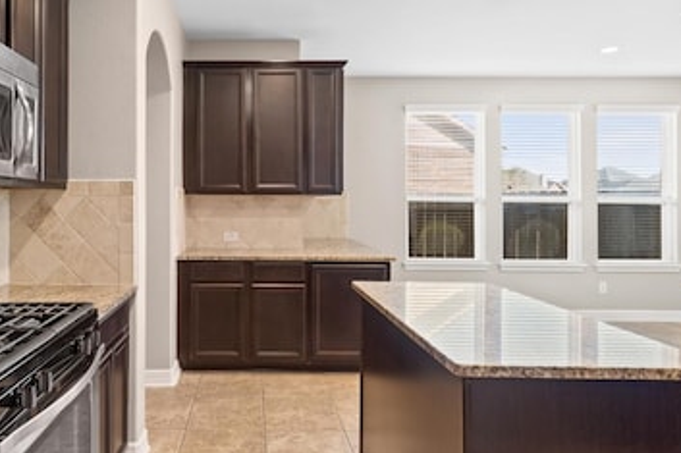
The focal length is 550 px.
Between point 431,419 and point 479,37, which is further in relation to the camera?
point 479,37

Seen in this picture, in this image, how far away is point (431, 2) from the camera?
13.5 ft

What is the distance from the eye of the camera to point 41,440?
1.37m

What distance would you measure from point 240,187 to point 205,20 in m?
1.36

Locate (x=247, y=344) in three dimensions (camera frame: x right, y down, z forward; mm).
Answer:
(-724, 888, 4177)

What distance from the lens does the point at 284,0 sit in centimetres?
384

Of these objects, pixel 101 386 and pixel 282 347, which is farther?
pixel 282 347

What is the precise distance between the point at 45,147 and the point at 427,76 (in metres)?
5.07

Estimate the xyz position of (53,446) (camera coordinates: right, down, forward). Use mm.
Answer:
(-809, 619, 1470)

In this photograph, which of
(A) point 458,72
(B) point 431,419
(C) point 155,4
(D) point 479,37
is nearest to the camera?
(B) point 431,419

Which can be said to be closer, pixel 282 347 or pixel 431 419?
pixel 431 419

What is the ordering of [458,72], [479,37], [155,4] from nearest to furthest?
[155,4]
[479,37]
[458,72]

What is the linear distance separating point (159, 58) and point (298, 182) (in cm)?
149

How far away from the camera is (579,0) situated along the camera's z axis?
4.20 metres

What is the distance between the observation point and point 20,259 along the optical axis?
8.12 ft

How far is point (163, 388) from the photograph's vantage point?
3.71 meters

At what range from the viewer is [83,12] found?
2516 mm

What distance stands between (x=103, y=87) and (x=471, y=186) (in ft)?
16.2

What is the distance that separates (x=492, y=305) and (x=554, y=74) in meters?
5.07

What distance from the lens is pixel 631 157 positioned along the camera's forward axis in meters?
6.93

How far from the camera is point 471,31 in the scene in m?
4.87

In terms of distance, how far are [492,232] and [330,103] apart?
3035mm

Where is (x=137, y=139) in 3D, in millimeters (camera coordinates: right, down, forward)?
(-1015, -433, 2599)
